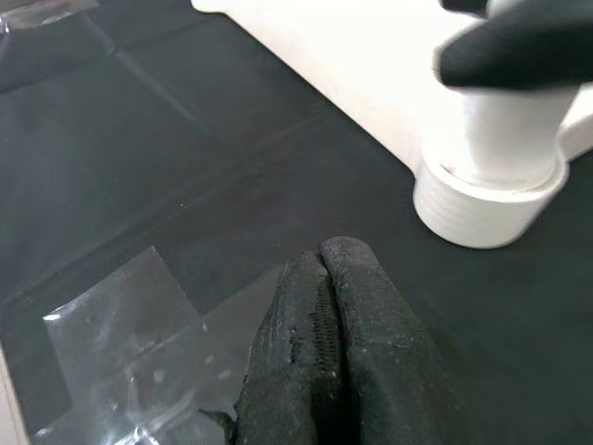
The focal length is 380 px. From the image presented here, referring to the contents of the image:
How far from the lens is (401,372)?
56mm

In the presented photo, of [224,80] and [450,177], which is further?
[224,80]

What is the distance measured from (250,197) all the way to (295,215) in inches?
1.29

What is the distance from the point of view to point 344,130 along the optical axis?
0.877 feet

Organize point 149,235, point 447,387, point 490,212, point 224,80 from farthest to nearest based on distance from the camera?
1. point 224,80
2. point 149,235
3. point 490,212
4. point 447,387

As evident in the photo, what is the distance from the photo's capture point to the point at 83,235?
0.240 meters

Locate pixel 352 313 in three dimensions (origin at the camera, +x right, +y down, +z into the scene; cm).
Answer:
(0.9, 1.6, 6.5)

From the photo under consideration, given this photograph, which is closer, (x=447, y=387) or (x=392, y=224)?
(x=447, y=387)

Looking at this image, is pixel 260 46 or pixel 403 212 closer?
pixel 403 212

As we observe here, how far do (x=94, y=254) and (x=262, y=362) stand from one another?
0.208 m

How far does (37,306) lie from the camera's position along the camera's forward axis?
21.2cm

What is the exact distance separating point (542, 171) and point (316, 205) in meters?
0.119

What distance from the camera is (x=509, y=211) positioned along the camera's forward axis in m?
0.173

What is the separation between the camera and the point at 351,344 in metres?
0.061

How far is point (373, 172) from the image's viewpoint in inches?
9.52

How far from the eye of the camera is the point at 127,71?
0.344 m

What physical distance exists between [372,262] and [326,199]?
15.4cm

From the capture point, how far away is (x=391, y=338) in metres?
0.060

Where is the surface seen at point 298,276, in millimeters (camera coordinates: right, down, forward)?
(0, 11, 78)

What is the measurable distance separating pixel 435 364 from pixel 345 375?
0.048 ft

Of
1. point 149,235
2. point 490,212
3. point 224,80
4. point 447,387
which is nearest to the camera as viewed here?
point 447,387

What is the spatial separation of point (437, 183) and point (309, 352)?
0.144 meters

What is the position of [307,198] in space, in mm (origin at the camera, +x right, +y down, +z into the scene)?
(4, -15, 237)
